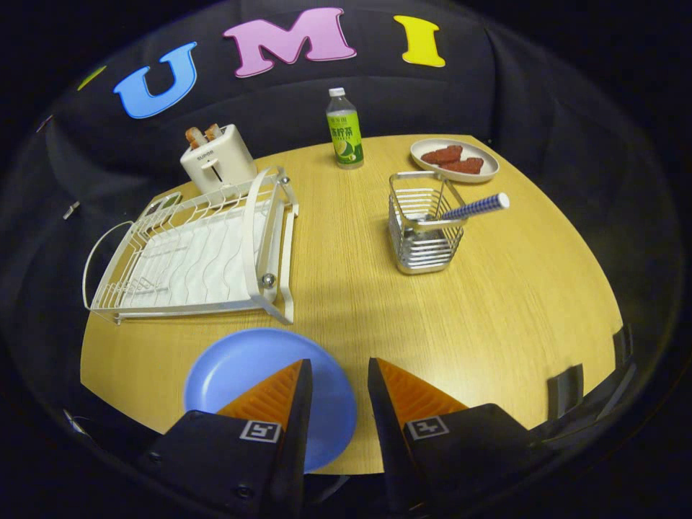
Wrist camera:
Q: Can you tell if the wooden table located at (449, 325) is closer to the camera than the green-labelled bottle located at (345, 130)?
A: Yes.
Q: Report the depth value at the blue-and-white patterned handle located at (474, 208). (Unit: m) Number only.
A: 0.189
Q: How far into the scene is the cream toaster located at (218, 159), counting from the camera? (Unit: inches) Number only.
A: 14.5
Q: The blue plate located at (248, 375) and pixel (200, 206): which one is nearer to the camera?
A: blue plate located at (248, 375)
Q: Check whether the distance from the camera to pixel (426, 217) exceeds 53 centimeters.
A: No.
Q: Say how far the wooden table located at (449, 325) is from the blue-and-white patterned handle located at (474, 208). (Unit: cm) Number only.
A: 14.6
